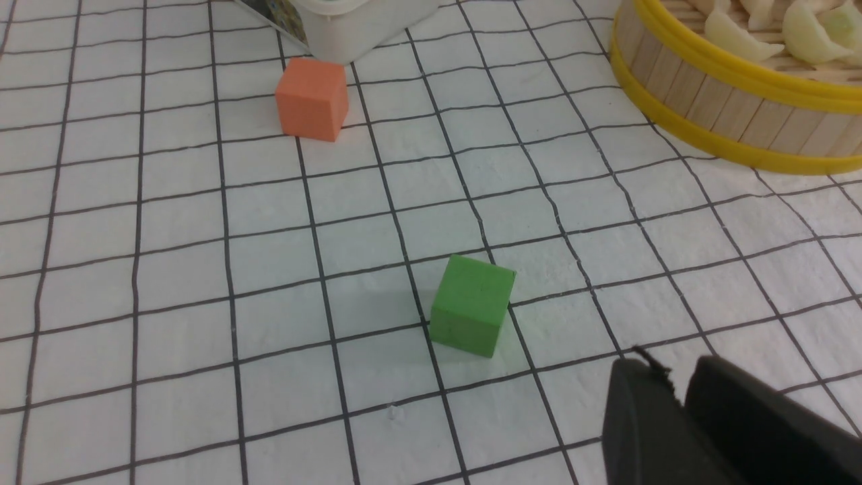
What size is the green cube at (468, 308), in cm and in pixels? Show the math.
Real size ≈ 4.5 cm
Opposite edges: (457, 347), (483, 262)
Size in pixels = sqrt((483 - 457)^2 + (347 - 262)^2) = 89 px
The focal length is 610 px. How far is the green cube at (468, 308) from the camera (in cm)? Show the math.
Distance = focal length * real size / size in pixels = 610 * 4.5 / 89 = 30.8 cm
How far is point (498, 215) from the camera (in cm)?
36.4
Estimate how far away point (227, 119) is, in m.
0.403
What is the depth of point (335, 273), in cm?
33.5
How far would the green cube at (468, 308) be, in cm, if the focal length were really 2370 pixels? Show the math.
Distance = focal length * real size / size in pixels = 2370 * 4.5 / 89 = 119.8 cm
